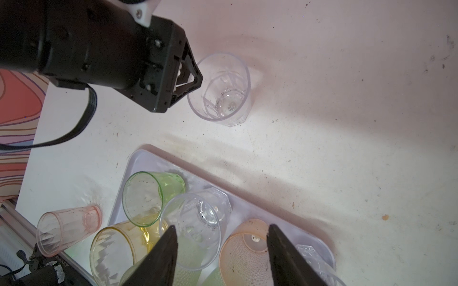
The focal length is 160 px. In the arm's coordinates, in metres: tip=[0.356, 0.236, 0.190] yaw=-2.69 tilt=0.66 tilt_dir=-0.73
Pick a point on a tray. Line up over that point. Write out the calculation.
Tray: pixel (138, 158)
Going straight down, the gripper lands at: (253, 191)
Error right in the picture ≈ -0.236 m
Error up in the picture ≈ 0.052 m
Picture right, in the arm's axes = (cos(yaw), sin(yaw)) = (cos(-2.69), sin(-2.69)) = (-0.900, -0.436)
Picture up, in the arm's axes = (-sin(yaw), cos(yaw)) = (0.436, -0.900)
Move = error right * picture right + error up * picture up = -0.236 * (-0.900, -0.436) + 0.052 * (0.436, -0.900) = (0.235, 0.056) m
Goal = tip + move = (0.356, 0.236) + (0.235, 0.056) = (0.591, 0.292) m
Distance to move = sqrt(0.235^2 + 0.056^2) = 0.242 m
Lined up before moving (within 0.02 m)? 0.242 >= 0.02, so no
